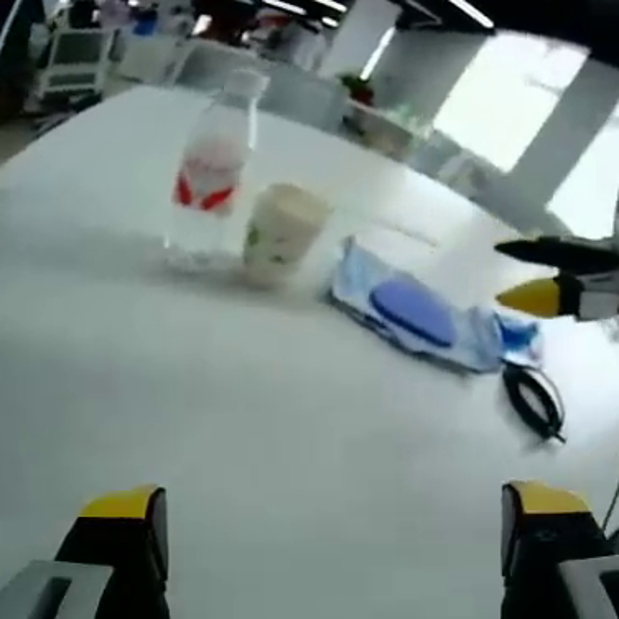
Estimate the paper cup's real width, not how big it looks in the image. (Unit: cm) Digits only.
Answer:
5.7
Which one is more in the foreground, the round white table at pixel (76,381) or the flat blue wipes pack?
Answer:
round white table
